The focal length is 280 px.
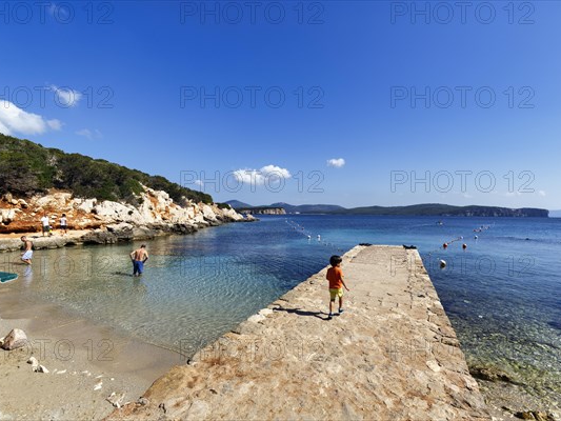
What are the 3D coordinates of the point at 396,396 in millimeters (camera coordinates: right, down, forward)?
(1973, 3169, 4684)

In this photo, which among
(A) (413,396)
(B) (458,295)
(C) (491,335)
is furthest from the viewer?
(B) (458,295)

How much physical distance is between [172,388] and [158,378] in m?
0.89

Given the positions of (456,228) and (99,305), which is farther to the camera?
(456,228)

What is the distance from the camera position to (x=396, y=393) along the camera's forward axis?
475cm

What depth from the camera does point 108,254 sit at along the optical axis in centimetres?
2303

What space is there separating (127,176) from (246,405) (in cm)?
5007

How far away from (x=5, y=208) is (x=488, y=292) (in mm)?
40704

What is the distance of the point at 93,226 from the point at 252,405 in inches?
1389

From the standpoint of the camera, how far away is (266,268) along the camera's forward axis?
18.8 metres

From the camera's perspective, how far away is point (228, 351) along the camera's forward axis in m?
6.16

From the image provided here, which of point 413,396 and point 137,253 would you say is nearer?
point 413,396

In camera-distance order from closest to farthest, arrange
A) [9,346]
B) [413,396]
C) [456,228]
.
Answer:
1. [413,396]
2. [9,346]
3. [456,228]

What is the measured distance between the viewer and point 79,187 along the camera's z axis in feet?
123

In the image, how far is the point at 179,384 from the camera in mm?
5014

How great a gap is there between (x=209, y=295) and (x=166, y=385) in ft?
24.3

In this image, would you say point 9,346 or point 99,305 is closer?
point 9,346

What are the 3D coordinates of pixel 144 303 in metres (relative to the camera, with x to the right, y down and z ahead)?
(-5.39, 3.72, 11.03)

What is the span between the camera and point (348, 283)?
11.9m

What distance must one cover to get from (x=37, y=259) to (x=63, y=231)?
9653 mm

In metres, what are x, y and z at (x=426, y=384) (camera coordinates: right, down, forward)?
(2.67, 3.18, 5.01)

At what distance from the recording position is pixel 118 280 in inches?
571

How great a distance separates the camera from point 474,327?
9.35 metres
